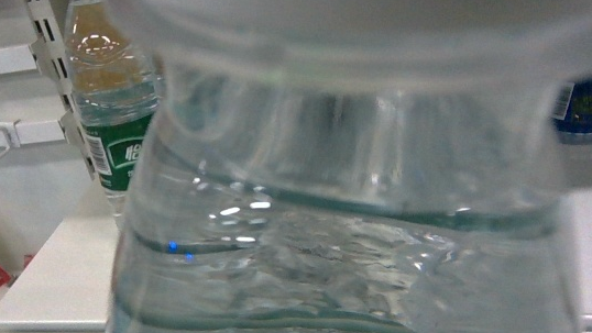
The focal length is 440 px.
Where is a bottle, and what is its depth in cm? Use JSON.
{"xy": [113, 77], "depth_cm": 30.0}
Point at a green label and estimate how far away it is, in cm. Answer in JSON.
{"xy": [113, 144], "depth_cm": 31.8}
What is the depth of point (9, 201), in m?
0.703
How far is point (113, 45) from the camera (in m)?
0.293
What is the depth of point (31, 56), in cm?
54.0
